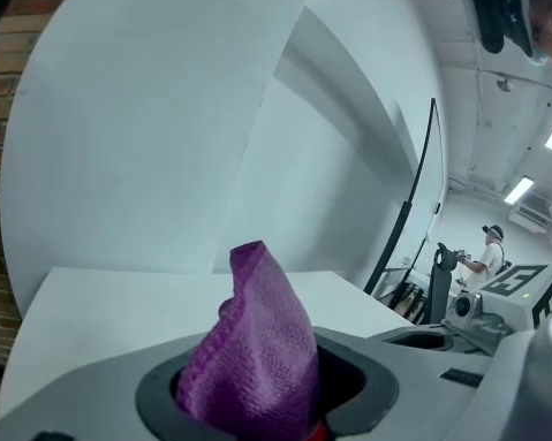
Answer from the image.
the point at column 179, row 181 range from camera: 10.1 in
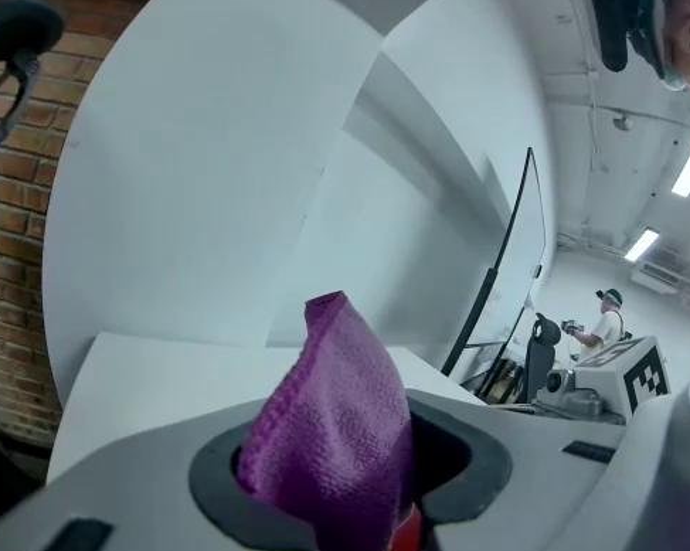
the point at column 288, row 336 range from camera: 25.2 in
